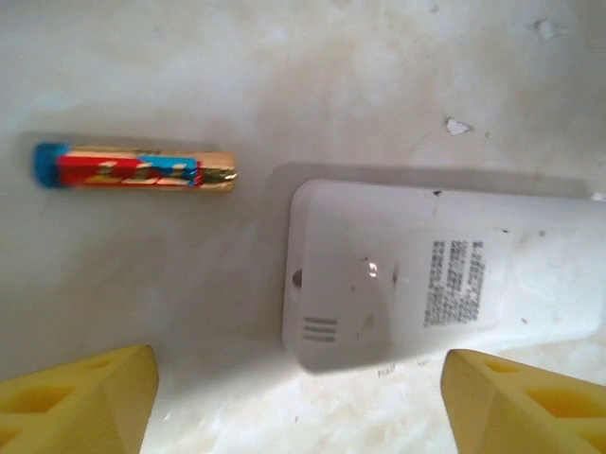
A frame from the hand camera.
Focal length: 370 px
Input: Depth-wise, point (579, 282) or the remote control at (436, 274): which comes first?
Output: remote control at (436, 274)
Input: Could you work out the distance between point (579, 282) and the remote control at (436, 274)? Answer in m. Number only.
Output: 0.064
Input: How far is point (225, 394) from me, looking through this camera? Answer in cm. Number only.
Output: 10.8
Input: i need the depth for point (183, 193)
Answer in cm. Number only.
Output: 9.5
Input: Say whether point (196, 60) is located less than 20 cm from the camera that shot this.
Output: Yes
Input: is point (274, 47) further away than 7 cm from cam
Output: Yes
